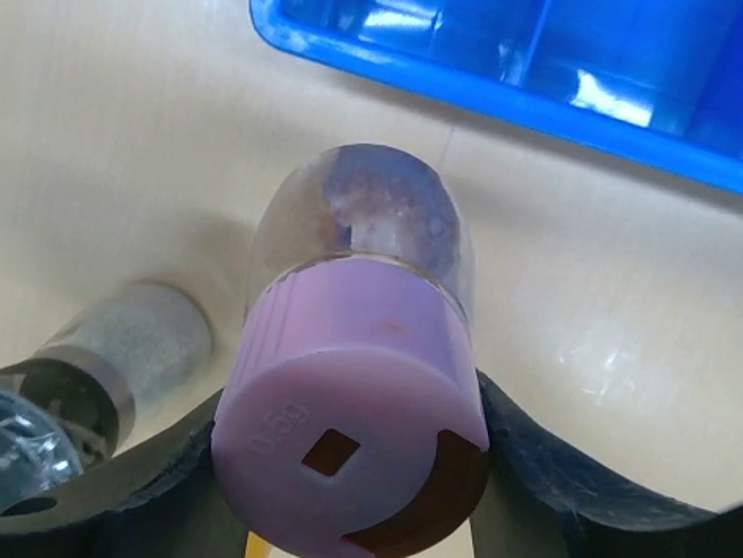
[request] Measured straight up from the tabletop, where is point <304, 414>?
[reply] 20.4 centimeters
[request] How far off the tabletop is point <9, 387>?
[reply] 12.4 centimeters
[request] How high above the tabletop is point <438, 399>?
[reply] 20.1 centimeters
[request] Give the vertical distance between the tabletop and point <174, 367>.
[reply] 4.1 centimeters
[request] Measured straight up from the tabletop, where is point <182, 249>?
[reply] 0.0 centimeters
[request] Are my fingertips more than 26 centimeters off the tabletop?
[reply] No
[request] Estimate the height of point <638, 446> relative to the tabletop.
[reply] 0.0 centimeters
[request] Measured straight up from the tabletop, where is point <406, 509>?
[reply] 19.9 centimeters
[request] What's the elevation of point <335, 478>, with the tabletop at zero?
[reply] 20.2 centimeters
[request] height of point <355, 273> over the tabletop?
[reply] 18.1 centimeters
